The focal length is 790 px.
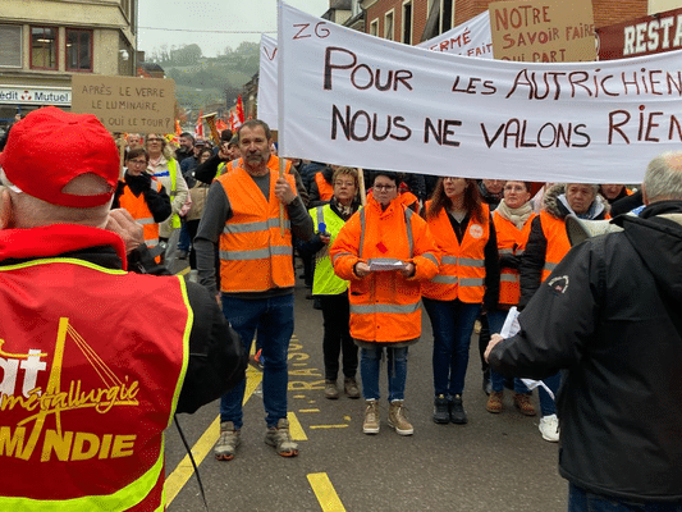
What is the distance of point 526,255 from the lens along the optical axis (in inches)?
220

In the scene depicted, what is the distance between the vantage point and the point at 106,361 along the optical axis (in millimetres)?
1679

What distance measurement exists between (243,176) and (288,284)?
0.74m

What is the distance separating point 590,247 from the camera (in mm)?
2670

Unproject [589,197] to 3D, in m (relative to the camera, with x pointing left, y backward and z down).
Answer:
(-1.71, -5.44, -0.40)

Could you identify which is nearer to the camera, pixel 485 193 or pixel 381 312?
pixel 381 312

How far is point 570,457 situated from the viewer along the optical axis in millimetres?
2735

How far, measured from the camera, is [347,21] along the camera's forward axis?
41.2m

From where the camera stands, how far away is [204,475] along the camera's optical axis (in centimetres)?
466

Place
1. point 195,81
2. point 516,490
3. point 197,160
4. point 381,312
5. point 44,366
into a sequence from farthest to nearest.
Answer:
point 195,81, point 197,160, point 381,312, point 516,490, point 44,366

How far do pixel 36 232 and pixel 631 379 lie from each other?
190 centimetres

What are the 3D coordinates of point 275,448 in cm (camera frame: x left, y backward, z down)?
(42, -508, 123)

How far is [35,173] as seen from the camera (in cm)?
173

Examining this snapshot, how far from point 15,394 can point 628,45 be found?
14.2m

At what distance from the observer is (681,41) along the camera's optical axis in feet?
40.5

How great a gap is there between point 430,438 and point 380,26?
31.4 m

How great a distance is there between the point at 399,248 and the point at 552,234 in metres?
1.06

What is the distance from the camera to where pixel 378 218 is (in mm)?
5592

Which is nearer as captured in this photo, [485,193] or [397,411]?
[397,411]

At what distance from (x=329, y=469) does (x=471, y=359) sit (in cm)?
314

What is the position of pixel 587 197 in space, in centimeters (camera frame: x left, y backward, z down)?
(-170, -544, -40)

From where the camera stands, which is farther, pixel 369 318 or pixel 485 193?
pixel 485 193

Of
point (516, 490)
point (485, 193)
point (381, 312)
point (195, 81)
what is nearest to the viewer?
point (516, 490)
